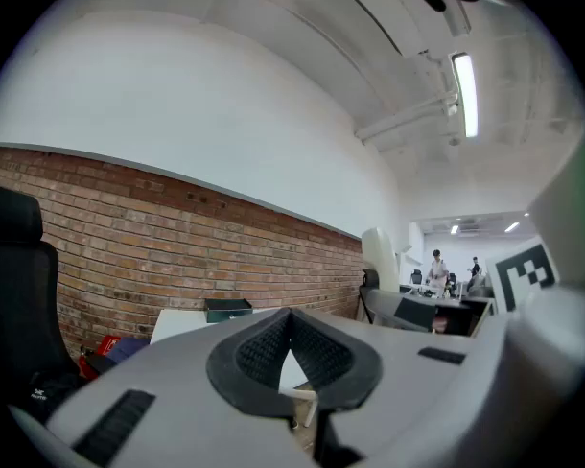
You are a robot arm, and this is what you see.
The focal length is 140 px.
Distance, the spot at pixel (315, 148) to the spot at pixel (386, 222)? Give it in centimeters.
Answer:
175.1
What depth would a depth sensor at the camera report for the spot at pixel (403, 187)? Give it in centimeters.
Answer:
283.9
Tell me which of the spot at pixel (386, 222) and the spot at pixel (225, 165) sits nearer to the lens.
Answer:
spot at pixel (225, 165)
which one is more distant the spot at pixel (181, 213) or the spot at pixel (315, 148)
Answer:
spot at pixel (315, 148)
Need depth of the spot at pixel (371, 187) from the camera. Give it in centimeters.
Answer:
183.3
